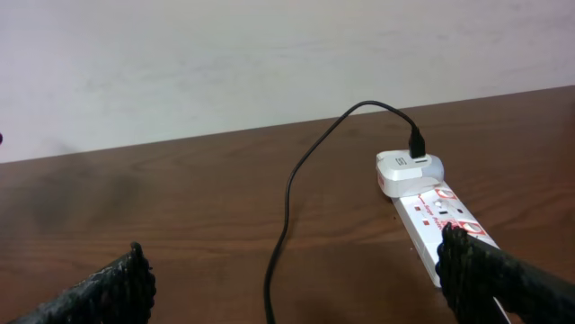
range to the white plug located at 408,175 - 32.1 cm
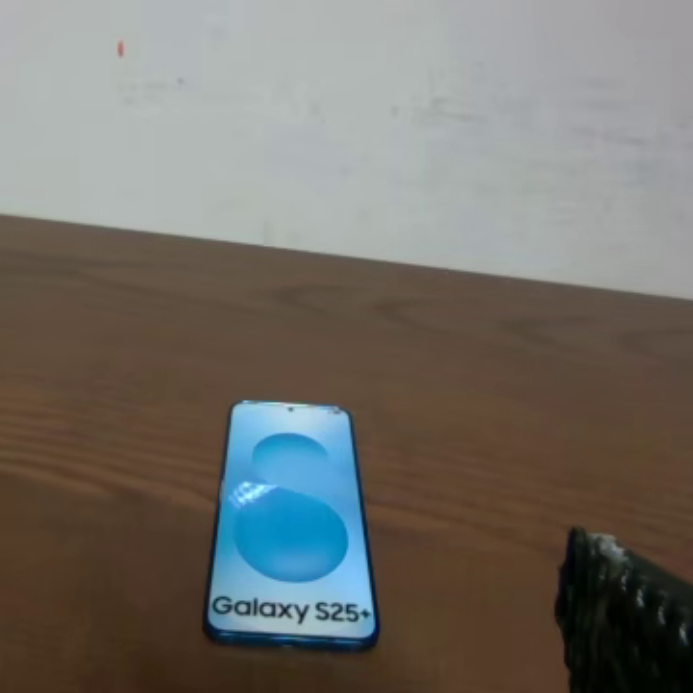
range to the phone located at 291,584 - 28.0 cm
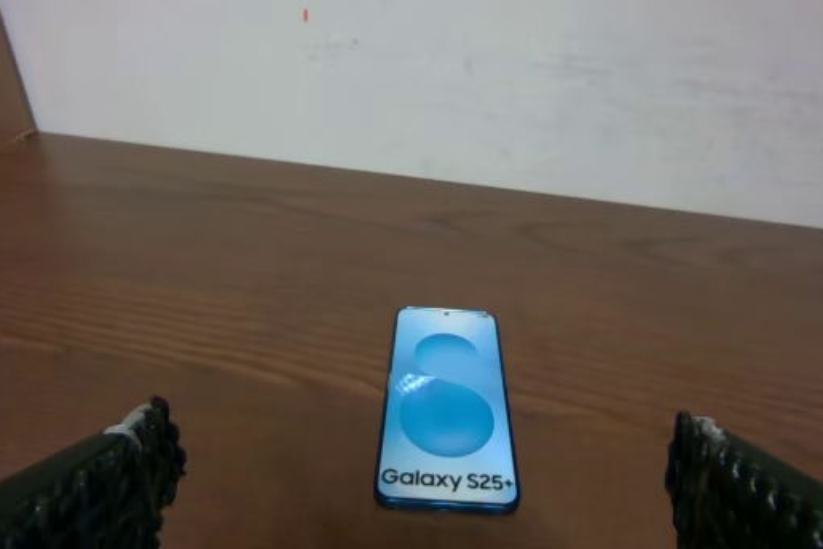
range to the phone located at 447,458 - 28.0 cm
